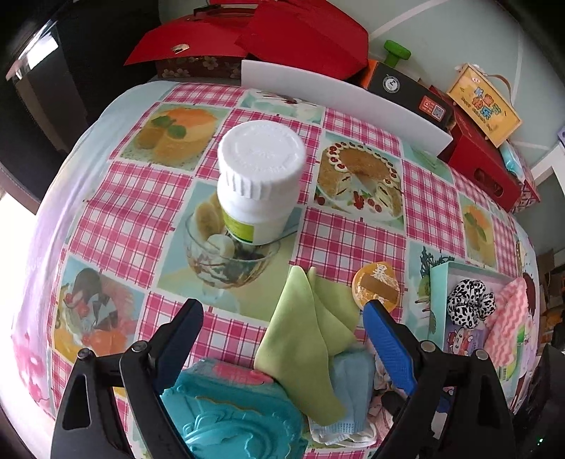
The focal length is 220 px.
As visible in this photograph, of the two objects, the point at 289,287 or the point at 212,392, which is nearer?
the point at 212,392

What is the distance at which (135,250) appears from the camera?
0.576 ft

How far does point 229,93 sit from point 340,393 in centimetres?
38.3

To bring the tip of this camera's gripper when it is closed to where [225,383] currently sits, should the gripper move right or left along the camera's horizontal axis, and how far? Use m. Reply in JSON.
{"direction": "left", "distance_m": 0.029}

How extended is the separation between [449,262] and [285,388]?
0.21m

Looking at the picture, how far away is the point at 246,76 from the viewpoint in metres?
0.29

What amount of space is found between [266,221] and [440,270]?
7.72 inches

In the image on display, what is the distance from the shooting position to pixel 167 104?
242 millimetres

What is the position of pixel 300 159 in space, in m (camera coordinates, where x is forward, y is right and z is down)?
(0.113, 0.010, -0.046)

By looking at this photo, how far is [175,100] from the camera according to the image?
246mm

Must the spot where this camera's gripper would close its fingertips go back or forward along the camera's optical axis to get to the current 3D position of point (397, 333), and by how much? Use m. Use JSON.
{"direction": "back", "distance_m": 0.053}

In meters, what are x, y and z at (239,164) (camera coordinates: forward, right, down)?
(0.106, -0.021, -0.040)

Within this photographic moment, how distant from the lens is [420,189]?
252 millimetres

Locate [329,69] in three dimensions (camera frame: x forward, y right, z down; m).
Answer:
(0.258, 0.077, -0.277)

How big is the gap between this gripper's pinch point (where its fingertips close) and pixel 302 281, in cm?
5.0

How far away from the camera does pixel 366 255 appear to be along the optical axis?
21.0 centimetres

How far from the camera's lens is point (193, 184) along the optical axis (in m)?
0.21

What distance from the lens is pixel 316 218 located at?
216mm

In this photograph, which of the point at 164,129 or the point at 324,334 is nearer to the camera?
the point at 324,334

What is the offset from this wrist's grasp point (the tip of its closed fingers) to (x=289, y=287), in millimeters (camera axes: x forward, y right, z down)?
(44, 7, 2)

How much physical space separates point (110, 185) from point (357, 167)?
0.30 meters

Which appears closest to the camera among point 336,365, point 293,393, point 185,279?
point 293,393

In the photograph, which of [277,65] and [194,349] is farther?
[277,65]

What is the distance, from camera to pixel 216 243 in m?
0.19

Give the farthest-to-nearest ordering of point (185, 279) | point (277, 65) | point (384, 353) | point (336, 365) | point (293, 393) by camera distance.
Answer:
point (277, 65) → point (185, 279) → point (336, 365) → point (293, 393) → point (384, 353)

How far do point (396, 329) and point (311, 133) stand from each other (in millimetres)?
246

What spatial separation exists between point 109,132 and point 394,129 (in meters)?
0.47
